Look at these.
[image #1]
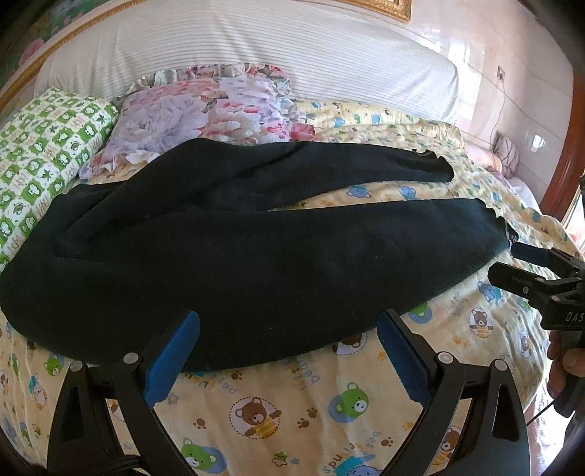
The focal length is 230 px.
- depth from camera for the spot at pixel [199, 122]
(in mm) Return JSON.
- {"result_mm": 324}
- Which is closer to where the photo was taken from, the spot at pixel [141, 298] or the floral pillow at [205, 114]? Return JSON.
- {"result": "spot at pixel [141, 298]"}
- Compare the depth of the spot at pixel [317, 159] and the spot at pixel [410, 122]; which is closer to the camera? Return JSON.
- {"result": "spot at pixel [317, 159]"}
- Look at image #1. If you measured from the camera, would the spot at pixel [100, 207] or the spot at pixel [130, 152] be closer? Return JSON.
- {"result": "spot at pixel [100, 207]"}
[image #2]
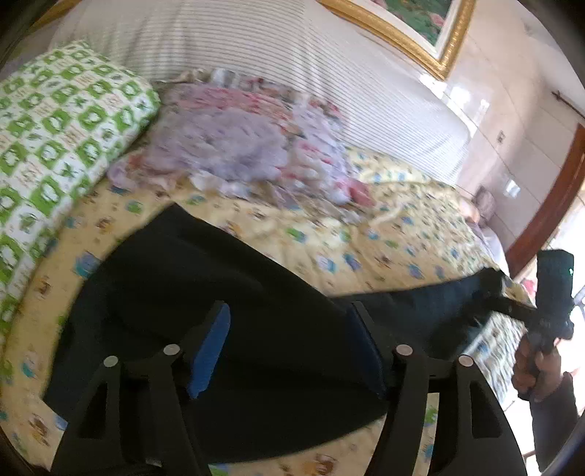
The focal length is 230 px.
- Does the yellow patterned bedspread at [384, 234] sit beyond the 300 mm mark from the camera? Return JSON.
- {"result": true}
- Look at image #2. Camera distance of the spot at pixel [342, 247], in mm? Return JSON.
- {"result_mm": 345}
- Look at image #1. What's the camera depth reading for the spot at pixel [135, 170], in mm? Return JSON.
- {"result_mm": 290}
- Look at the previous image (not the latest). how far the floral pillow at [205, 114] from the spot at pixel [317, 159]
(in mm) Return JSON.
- {"result_mm": 216}
